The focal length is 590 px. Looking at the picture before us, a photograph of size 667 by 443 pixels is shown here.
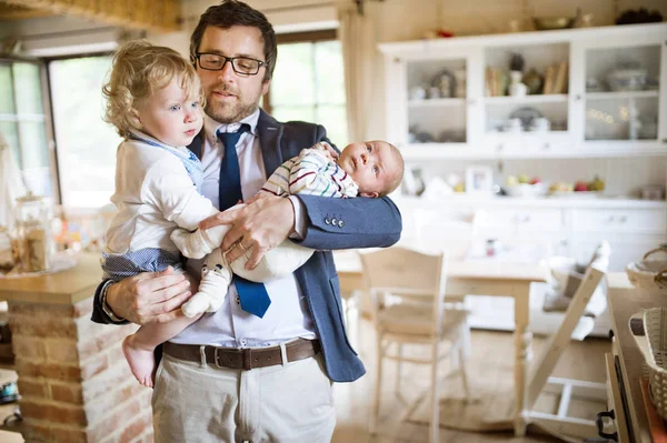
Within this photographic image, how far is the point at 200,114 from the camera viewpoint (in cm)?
131

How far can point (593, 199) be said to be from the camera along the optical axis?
4.13 meters

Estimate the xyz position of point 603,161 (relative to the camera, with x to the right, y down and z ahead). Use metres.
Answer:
(1.98, -0.44, 4.31)

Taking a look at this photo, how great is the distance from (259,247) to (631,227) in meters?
3.53

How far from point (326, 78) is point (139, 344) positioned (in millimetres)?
3943

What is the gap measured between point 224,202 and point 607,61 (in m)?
3.60

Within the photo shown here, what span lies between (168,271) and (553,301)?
2.52 metres

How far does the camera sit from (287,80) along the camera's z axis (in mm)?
5090

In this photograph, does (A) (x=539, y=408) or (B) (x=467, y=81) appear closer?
(A) (x=539, y=408)

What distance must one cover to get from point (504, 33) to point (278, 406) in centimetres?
369

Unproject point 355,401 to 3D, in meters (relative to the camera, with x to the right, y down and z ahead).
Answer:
(0.12, 0.96, 3.15)

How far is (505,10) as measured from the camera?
14.4ft

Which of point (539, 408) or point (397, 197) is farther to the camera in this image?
point (397, 197)

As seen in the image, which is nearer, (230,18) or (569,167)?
(230,18)

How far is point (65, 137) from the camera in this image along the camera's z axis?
584cm

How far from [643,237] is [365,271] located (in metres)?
2.26

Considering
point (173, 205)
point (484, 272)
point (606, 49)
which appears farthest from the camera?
point (606, 49)

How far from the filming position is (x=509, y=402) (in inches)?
122

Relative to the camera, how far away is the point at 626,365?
4.08 feet

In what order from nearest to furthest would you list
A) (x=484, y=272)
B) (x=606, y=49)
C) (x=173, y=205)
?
(x=173, y=205) < (x=484, y=272) < (x=606, y=49)

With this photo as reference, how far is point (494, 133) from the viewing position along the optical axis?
4.29m

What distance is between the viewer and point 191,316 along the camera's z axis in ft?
3.97

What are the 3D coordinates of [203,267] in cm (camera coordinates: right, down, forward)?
(-28, 10, 128)
